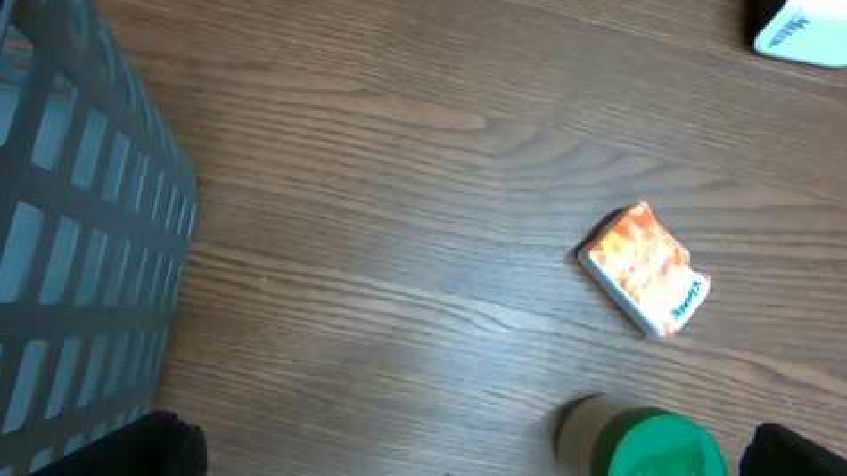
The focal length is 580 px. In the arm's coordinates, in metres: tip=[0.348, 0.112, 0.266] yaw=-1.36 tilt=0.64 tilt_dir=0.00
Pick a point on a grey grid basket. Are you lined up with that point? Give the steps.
Grey grid basket: pixel (45, 207)
Where the gripper would land if lowered straight down: (398, 367)
Gap right in the image: about -0.103 m
Gap up in the image: about 0.052 m
Image right, in the arm's axes = (cos(yaw), sin(yaw)) = (cos(-1.36), sin(-1.36)) = (0.209, -0.978)
Image up, in the arm's axes = (-sin(yaw), cos(yaw)) = (0.978, 0.209)
Move = gap right * image right + gap up * image up = -0.103 * (0.209, -0.978) + 0.052 * (0.978, 0.209) = (0.029, 0.112) m
Goal = tip + move = (0.348, 0.112) + (0.029, 0.112) = (0.377, 0.224) m
Distance to move = sqrt(0.029^2 + 0.112^2) = 0.116 m
Lined up (within 0.02 m)? 0.116 >= 0.02, so no
